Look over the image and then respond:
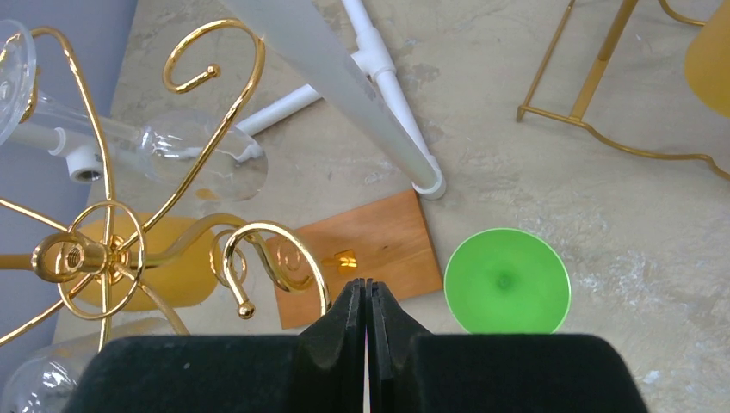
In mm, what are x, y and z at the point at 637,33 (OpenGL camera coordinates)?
(290, 195, -403)

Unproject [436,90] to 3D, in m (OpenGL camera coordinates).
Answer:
(0.082, 0.153, -0.471)

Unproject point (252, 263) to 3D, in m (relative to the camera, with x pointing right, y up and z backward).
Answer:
(-0.168, -0.073, -0.525)

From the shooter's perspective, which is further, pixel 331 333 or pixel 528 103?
pixel 528 103

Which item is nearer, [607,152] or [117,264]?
[117,264]

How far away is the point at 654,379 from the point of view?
1.161ft

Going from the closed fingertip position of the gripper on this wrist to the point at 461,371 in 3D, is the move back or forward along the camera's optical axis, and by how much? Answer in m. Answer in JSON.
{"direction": "back", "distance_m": 0.117}

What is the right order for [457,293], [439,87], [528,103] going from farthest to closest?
[439,87] → [528,103] → [457,293]

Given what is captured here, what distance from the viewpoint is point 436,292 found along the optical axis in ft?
1.424

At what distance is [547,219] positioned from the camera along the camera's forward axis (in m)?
0.407

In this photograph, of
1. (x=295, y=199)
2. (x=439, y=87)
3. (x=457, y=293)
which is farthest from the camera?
(x=295, y=199)

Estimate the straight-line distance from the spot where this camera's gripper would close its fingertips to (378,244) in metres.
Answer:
0.299

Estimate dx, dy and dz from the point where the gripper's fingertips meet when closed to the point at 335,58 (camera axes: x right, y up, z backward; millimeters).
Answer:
(-15, 97, -24)

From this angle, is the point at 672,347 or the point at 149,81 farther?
the point at 149,81

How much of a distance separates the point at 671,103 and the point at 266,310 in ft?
1.741

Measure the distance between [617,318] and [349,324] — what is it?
386 mm

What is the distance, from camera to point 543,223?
16.05 inches

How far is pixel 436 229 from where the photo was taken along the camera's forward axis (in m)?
0.446

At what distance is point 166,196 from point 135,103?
0.654ft

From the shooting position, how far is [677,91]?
1.255 feet

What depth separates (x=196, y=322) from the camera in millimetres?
541

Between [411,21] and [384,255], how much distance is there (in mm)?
313

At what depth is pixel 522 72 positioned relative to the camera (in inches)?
17.25

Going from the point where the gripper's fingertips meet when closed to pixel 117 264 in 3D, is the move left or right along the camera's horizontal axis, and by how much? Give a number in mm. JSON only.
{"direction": "left", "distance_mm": 124}

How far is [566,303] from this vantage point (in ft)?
0.807

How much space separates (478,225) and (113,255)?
0.352 m

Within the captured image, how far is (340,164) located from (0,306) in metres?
0.591
